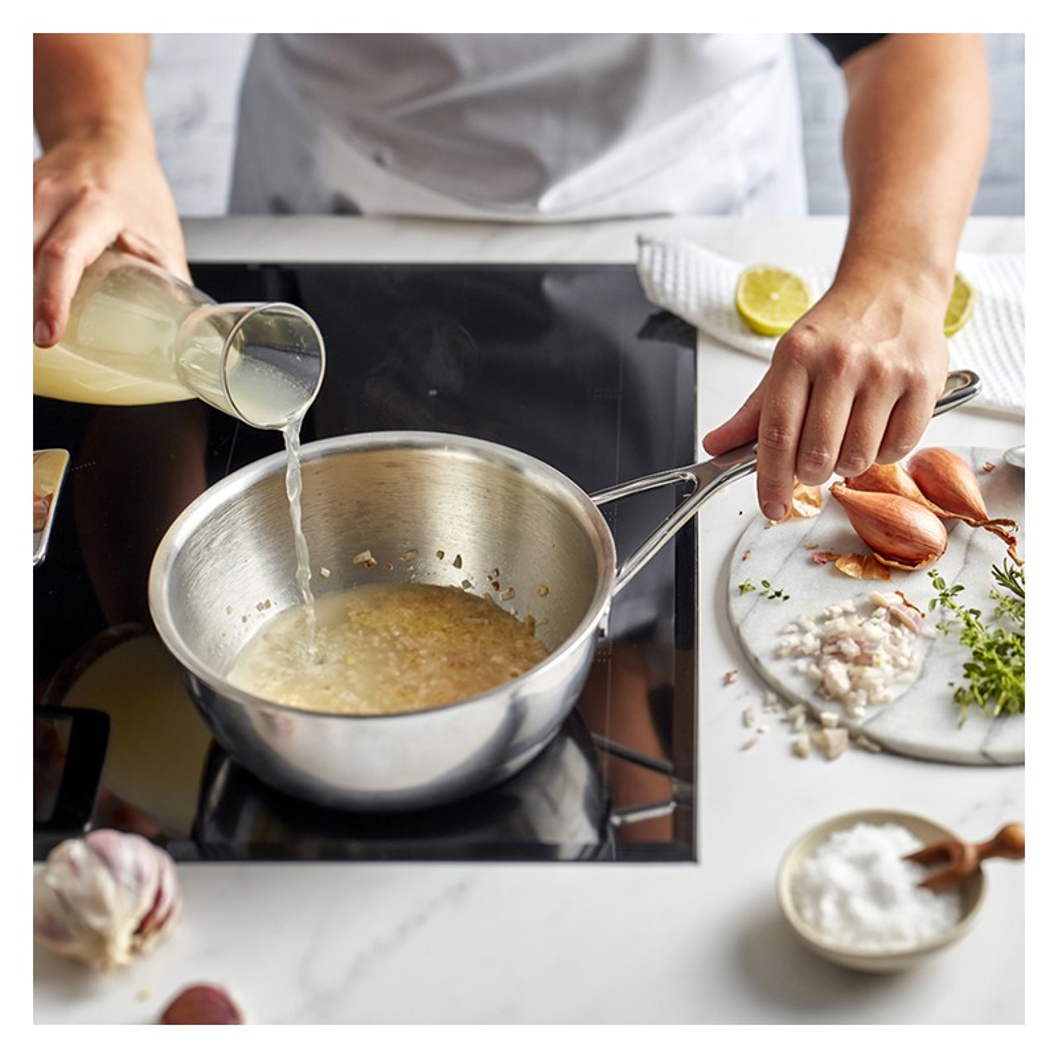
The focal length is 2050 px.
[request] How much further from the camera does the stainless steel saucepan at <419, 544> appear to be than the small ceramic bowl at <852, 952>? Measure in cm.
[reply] 22.1 centimeters
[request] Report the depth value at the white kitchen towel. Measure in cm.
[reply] 110.2 centimeters
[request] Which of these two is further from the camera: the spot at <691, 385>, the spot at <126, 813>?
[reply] the spot at <691, 385>
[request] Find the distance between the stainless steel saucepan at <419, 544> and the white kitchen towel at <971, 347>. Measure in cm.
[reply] 32.8 centimeters
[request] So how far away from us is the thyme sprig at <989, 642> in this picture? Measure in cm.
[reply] 90.1 centimeters
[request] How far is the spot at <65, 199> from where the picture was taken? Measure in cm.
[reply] 105.6 centimeters
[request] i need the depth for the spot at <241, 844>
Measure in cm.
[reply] 84.7 centimeters
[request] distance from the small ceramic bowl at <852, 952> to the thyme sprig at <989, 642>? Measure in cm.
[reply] 18.6 centimeters
